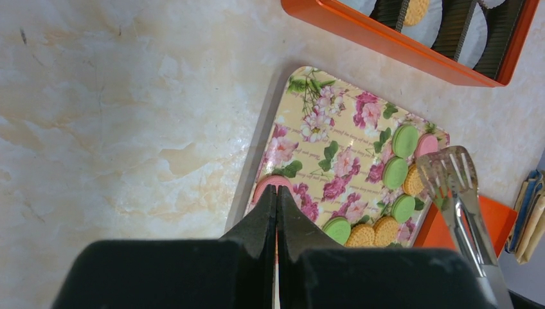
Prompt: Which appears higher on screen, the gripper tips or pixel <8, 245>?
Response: the gripper tips

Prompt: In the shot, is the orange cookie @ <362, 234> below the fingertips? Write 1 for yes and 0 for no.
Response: 1

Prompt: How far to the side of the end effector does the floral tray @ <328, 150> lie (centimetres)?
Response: 5.8 centimetres to the right

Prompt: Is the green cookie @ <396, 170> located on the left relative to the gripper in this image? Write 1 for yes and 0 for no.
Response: 0

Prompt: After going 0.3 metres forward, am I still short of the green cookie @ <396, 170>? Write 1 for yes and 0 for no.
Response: 0

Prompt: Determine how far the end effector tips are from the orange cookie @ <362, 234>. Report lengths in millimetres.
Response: 268 millimetres

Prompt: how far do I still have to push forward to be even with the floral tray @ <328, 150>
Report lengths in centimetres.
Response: 12.8 centimetres

